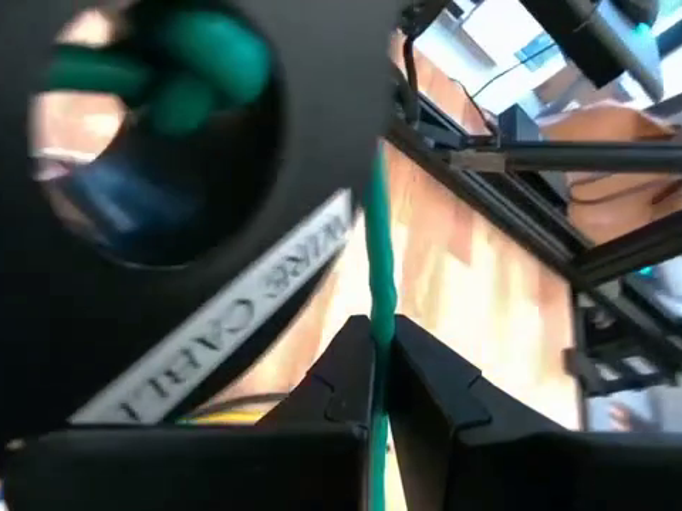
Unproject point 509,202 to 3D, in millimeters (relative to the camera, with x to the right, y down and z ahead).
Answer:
(176, -56, 488)

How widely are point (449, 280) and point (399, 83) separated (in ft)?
0.62

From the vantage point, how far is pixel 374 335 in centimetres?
9.0

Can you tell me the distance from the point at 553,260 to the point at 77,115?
473 mm

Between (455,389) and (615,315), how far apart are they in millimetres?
577

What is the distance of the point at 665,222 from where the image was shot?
45.1cm

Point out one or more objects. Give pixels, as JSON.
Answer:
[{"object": "green cord", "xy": [375, 256]}]

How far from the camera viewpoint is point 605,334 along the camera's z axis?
1.893 ft

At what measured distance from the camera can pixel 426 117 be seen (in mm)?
457

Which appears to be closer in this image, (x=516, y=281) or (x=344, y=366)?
(x=344, y=366)

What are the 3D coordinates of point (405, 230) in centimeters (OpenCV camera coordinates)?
(5.5, -2.1, 40.0)

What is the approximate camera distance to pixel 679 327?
597 mm

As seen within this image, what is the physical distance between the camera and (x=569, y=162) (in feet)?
1.33

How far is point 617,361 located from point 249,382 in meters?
0.52

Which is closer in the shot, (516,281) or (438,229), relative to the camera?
(438,229)

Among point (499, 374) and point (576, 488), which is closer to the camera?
point (576, 488)

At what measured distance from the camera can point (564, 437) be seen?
0.04 meters

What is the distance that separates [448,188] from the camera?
46.7 cm
